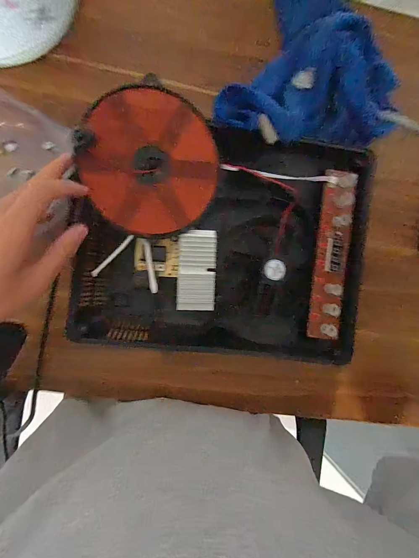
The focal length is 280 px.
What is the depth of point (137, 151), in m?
0.307
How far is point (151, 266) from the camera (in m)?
0.315
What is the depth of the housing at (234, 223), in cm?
34.0
